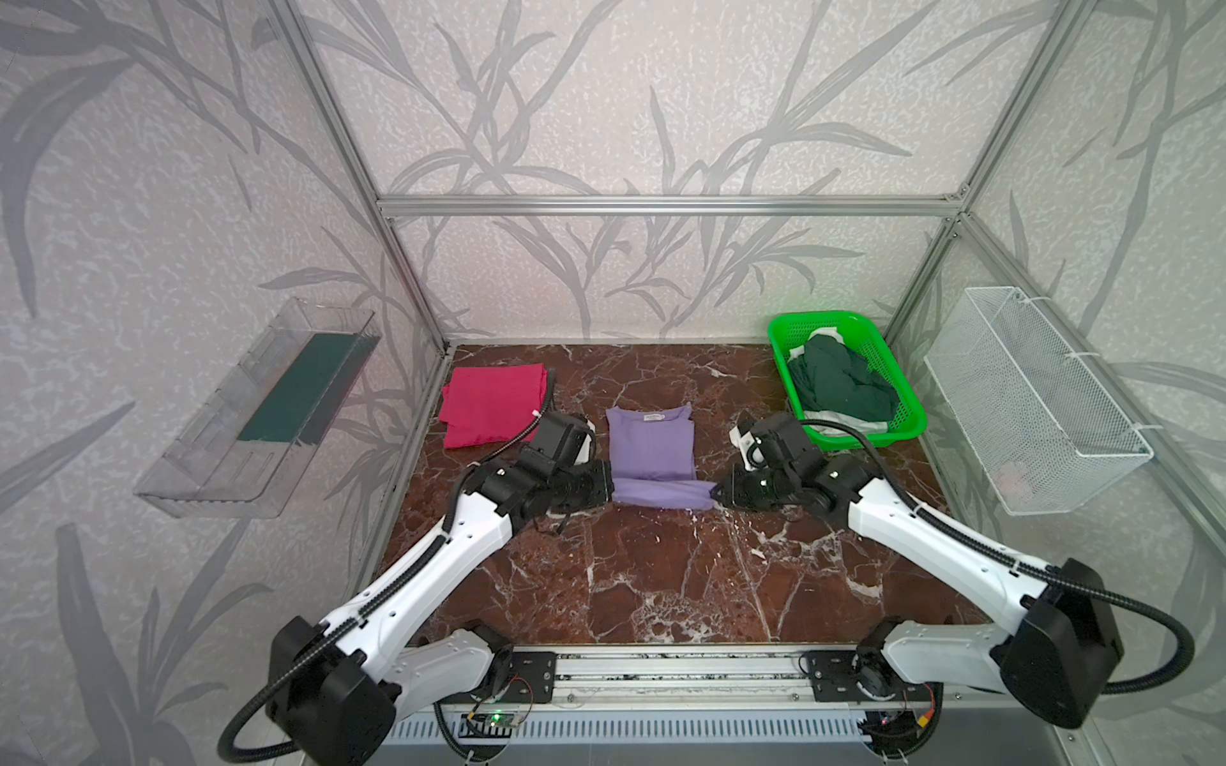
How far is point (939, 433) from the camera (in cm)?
108.7
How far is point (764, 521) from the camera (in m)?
0.93
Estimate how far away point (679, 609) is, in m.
0.82
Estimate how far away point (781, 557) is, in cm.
88.2
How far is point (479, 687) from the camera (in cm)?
63.7
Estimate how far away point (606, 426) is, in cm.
104.7
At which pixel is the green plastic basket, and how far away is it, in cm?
(910, 424), 100.2 cm
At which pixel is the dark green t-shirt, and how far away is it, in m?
(829, 371), 1.024 m
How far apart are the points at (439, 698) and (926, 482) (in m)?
0.99
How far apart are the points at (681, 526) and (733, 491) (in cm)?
25.4
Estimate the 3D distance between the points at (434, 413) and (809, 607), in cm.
89.1
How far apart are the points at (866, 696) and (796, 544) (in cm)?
25.0
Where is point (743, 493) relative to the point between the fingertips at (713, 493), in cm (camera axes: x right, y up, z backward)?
3.2, 2.3, 9.6
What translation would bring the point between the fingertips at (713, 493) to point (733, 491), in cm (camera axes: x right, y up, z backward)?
1.4, 2.7, 10.5
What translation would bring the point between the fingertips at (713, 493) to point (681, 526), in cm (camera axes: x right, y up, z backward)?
-4.7, -9.1, -11.1
